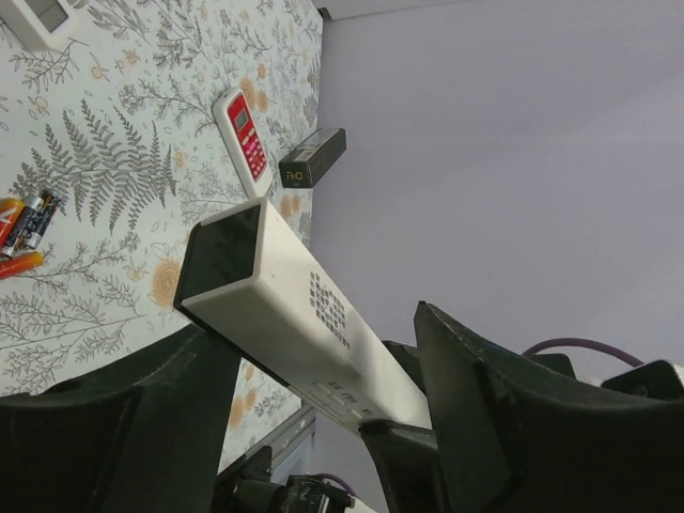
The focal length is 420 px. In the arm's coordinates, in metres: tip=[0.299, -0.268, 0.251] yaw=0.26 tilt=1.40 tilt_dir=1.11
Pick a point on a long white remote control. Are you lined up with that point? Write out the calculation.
Long white remote control: at (233, 118)
Going straight down, the gripper lands at: (329, 311)
Offset right in the picture: about 0.285 m (as if seen from straight overhead; perspective puts the point's pixel left of the landing spot)
Offset up in the picture: about 0.162 m
Picture right, in the arm's axes = (cos(yaw), sin(yaw)) = (cos(0.26), sin(0.26)) = (0.966, 0.257)
Picture up, in the arm's axes = (-sin(yaw), cos(yaw)) = (-0.257, 0.966)
Move = offset right * picture right + offset up * picture up = 0.285 * (0.966, 0.257) + 0.162 * (-0.257, 0.966) = (0.234, 0.230) m
New position = tip + move = (0.299, -0.268) + (0.234, 0.230) = (0.533, -0.038) m
Length of the move = sqrt(0.234^2 + 0.230^2) = 0.328 m
Lined up (within 0.02 m)? 0.328 >= 0.02, so no
